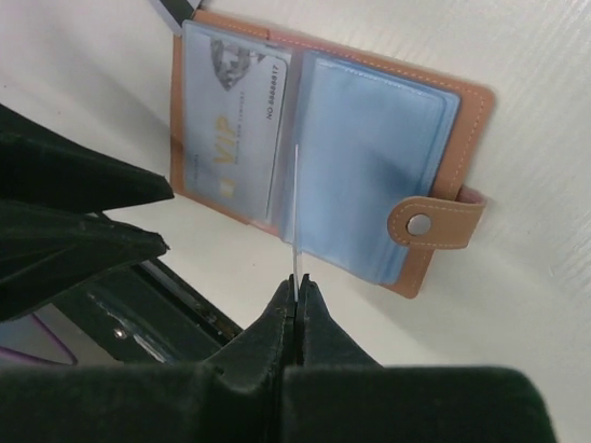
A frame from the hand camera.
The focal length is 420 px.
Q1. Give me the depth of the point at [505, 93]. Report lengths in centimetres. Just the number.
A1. 15.4

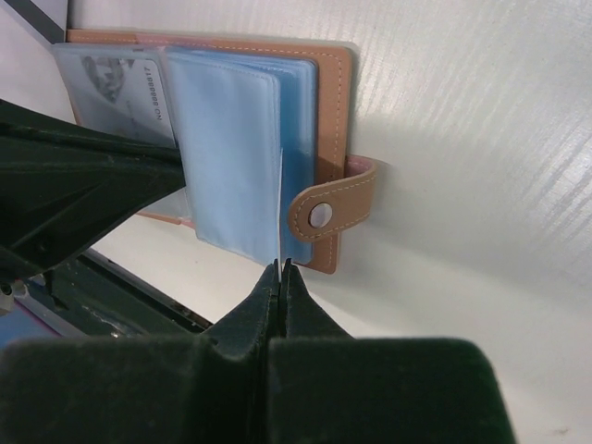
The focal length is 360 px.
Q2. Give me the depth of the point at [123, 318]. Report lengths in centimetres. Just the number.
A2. 33.5

